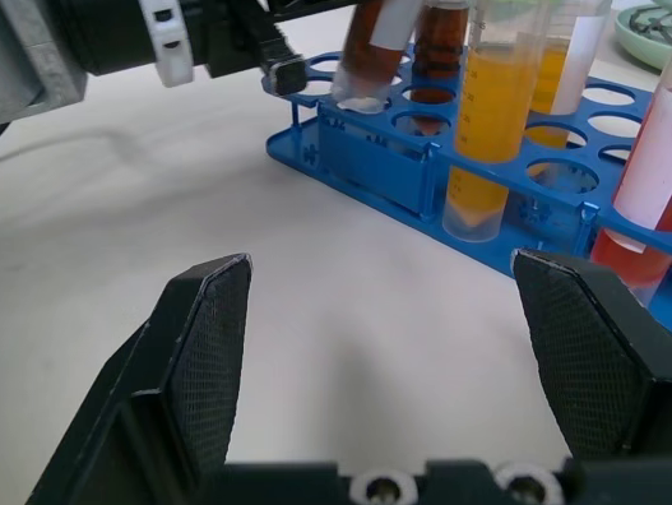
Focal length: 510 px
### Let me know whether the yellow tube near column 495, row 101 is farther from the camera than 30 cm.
No

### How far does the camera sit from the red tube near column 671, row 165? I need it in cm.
Approx. 15.7 cm

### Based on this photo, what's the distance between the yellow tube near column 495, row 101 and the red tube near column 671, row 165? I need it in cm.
Approx. 6.5 cm

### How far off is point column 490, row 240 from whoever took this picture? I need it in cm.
Approx. 22.9 cm

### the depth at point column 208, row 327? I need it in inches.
Approx. 3.0 in

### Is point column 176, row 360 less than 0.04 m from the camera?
No

